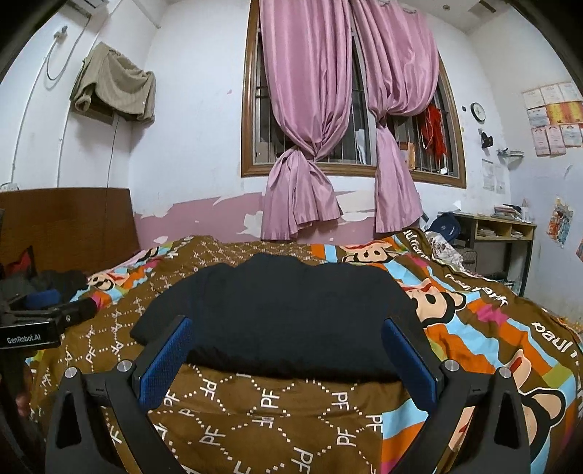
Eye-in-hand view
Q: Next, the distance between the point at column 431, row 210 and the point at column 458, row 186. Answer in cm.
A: 38.6 cm
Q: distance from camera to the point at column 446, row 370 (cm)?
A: 6.0 cm
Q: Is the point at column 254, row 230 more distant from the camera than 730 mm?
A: yes
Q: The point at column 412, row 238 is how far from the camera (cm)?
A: 120.3 cm
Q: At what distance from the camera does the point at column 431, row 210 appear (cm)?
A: 140.4 cm
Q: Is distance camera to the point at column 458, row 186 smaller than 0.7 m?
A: no
